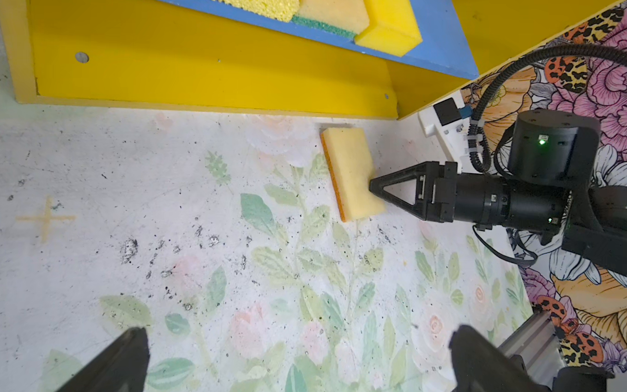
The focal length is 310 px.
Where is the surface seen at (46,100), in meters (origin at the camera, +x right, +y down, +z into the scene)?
(-0.207, -0.069, 0.228)

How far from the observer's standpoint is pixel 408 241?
48.2 cm

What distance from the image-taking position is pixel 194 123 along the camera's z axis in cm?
30.7

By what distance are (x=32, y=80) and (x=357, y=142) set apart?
344 mm

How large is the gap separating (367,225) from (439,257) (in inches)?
6.68

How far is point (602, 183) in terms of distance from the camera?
0.652 meters

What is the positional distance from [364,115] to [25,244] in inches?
15.94

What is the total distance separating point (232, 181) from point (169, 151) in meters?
0.067

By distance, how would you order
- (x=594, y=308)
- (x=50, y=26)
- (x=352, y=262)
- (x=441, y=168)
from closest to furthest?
(x=50, y=26) < (x=441, y=168) < (x=352, y=262) < (x=594, y=308)

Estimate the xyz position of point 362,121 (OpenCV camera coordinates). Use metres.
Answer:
(0.076, -0.111, 0.482)

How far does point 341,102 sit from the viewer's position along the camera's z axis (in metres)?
0.444

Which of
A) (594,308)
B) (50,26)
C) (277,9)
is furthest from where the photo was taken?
(594,308)

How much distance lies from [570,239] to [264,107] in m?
0.338

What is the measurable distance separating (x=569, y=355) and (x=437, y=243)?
0.467 metres

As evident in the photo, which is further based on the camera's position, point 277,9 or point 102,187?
point 102,187

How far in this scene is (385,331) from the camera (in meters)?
0.408

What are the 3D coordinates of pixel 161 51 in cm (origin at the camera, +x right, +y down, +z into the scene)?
(-14.9, -13.3, 28.9)

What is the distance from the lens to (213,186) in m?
0.305

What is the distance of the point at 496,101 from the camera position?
2.543ft

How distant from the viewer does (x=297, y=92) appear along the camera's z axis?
39.1cm

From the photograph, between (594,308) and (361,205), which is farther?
(594,308)

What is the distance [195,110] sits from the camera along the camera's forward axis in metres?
0.308

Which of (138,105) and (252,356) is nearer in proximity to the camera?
(138,105)
